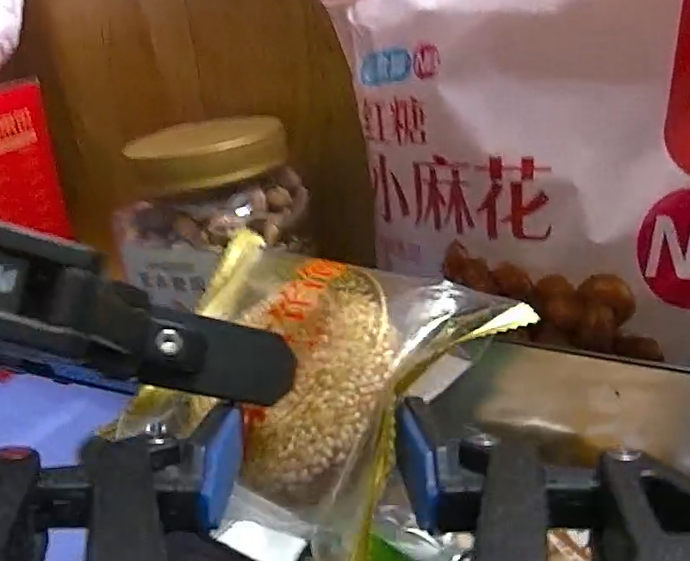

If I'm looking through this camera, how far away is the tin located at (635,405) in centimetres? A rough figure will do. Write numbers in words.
twenty centimetres
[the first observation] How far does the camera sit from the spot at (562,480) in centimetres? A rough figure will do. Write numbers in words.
nine centimetres
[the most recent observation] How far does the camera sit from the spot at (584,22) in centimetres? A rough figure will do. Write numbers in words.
twenty-two centimetres
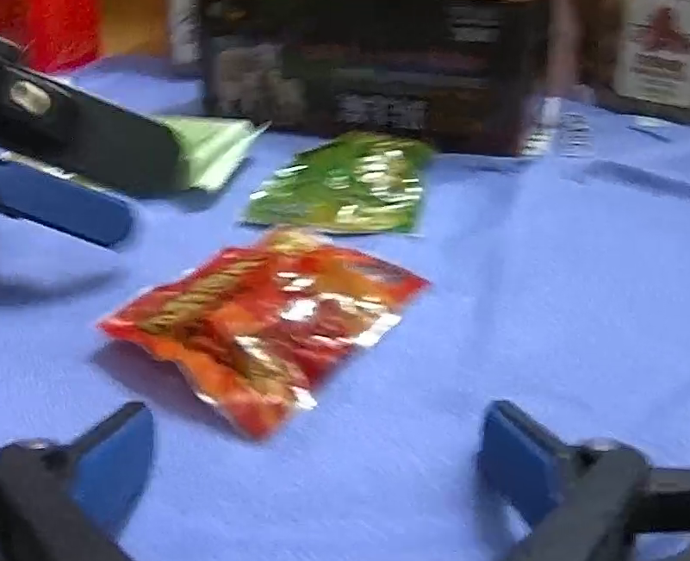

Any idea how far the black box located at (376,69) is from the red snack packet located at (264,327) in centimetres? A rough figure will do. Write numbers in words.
twenty centimetres
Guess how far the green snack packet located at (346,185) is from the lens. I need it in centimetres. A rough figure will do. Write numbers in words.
twenty-eight centimetres
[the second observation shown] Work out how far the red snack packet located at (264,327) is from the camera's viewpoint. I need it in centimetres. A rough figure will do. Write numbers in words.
nineteen centimetres
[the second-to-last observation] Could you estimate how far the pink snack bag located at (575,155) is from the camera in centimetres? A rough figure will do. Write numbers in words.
twenty-three centimetres
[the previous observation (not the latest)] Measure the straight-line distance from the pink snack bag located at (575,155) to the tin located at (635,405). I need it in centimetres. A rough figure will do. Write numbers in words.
nine centimetres
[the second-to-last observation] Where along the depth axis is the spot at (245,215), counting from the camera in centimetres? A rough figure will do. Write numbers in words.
thirty-two centimetres
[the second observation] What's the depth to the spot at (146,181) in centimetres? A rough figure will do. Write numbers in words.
fourteen centimetres
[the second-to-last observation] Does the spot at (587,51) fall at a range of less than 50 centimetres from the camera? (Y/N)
Y
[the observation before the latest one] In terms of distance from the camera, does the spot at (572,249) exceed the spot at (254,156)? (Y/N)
N
